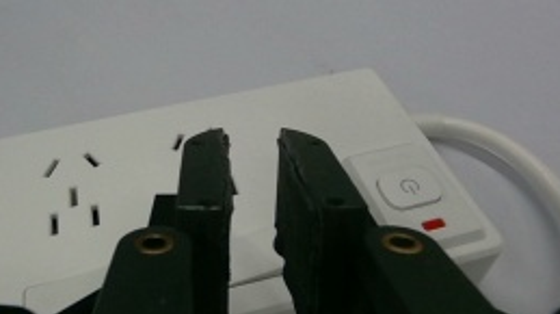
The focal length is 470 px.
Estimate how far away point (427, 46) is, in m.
0.233
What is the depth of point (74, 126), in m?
0.171
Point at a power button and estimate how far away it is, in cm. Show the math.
Pixel: (411, 187)
Endpoints: (384, 195), (436, 181)
Apparent size = √((436 − 384)² + (195 − 181)²) = 54 px
Real size ≈ 1.7 cm
Depth = focal length × real size ÷ apparent size = 470 × 1.7 ÷ 54 = 14.8 cm
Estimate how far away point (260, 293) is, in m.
0.125
